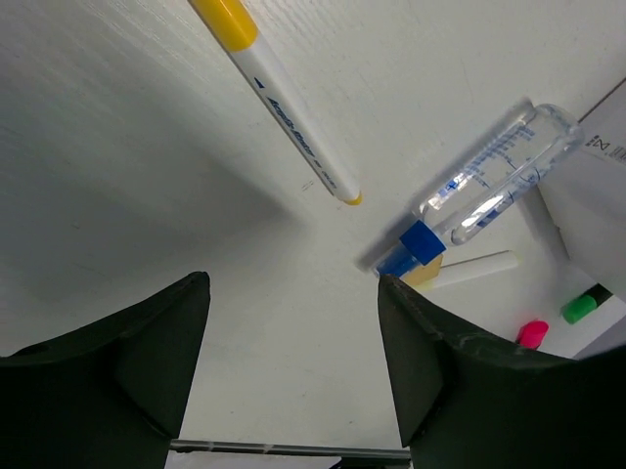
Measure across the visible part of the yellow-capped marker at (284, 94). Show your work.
True span ≈ 1.3 cm
Endpoints: (267, 107), (295, 87)
Span in the image = √((295 - 267)² + (107 - 87)²) = 34 px
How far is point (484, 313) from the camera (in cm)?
36.1
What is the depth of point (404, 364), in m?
0.106
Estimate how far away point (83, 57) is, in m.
0.118
